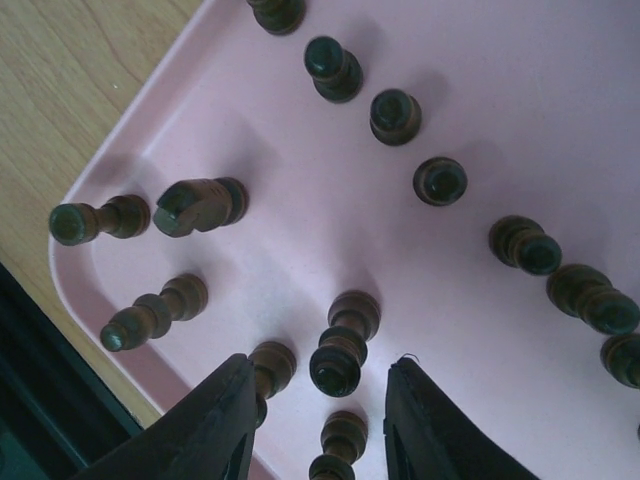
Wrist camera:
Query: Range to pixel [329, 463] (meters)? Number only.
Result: 0.122
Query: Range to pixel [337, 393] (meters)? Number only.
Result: 0.094
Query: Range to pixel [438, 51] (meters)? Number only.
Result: 0.118
